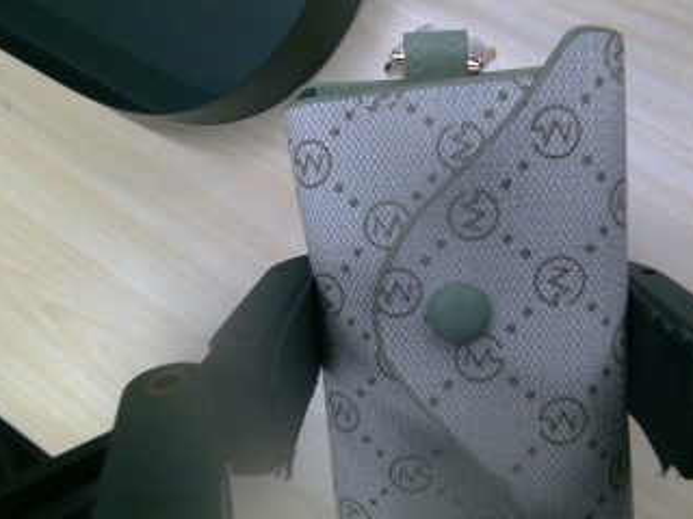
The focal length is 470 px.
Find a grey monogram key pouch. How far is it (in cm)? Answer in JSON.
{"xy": [468, 301], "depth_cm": 7.7}
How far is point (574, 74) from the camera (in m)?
0.070
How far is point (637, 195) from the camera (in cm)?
16.7
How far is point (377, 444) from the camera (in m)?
0.085
